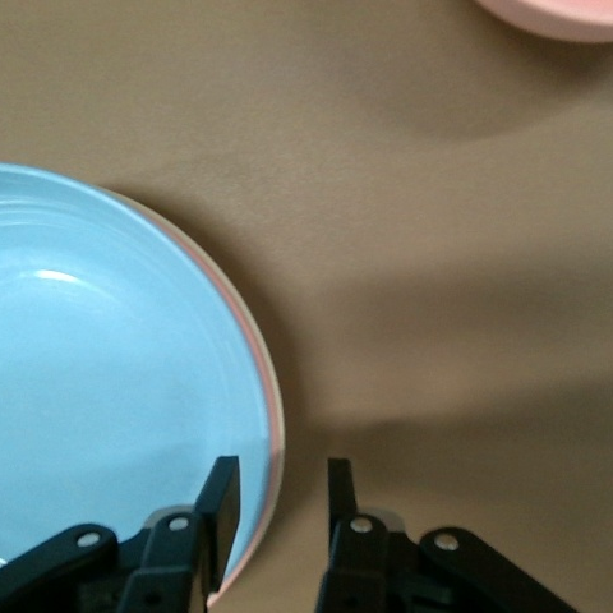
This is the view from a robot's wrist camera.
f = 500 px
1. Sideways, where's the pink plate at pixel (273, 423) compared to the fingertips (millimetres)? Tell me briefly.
About 5 mm to the left.
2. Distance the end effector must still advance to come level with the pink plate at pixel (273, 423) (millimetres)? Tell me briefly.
About 24 mm.
